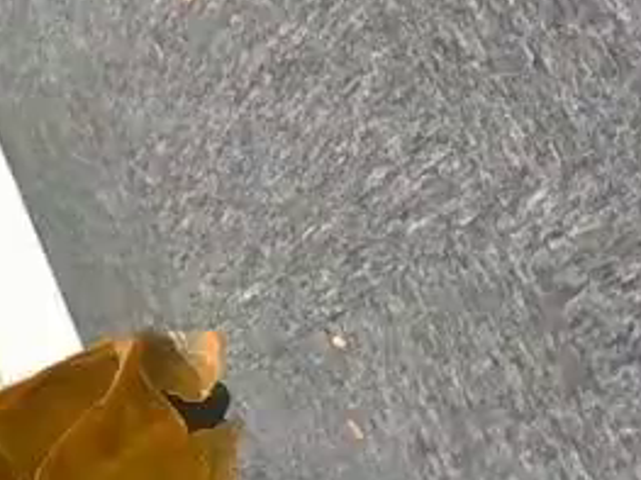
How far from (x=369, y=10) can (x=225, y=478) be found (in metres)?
0.620

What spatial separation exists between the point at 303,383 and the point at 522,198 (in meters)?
0.359

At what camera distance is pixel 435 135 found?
2.708 feet

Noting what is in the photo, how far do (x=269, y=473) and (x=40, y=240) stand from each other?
0.479 metres

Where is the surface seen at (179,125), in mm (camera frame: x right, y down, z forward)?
(-150, -121, 1095)

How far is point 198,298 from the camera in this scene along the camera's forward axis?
45.28 inches

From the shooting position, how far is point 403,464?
0.958 metres

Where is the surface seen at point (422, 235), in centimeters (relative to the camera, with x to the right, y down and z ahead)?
(8.1, -0.5, 86.5)

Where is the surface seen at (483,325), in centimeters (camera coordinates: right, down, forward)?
(12.5, 6.6, 83.8)

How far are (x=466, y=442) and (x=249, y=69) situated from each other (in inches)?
15.25

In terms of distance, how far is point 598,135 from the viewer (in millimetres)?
711

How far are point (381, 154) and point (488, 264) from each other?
0.437ft

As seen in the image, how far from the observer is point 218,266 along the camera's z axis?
3.626ft

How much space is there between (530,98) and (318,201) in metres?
0.264

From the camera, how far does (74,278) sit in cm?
135.1

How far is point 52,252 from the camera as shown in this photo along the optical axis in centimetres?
138.3

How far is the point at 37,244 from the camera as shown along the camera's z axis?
1407 mm

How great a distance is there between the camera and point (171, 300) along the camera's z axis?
3.896 feet
